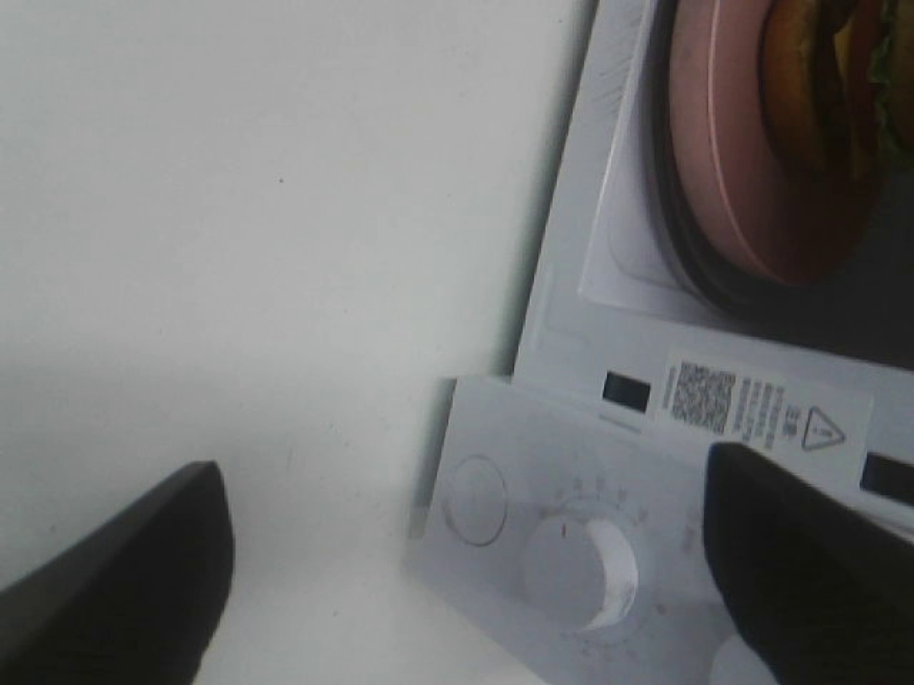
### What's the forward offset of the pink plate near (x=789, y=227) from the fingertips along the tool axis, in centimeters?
25.3

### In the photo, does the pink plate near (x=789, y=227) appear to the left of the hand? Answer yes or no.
No.

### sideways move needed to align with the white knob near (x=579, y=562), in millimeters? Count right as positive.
+42

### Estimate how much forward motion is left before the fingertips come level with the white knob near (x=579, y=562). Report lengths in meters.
0.092

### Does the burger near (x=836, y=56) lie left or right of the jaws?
right

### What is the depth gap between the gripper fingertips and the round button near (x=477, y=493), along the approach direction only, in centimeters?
15.2

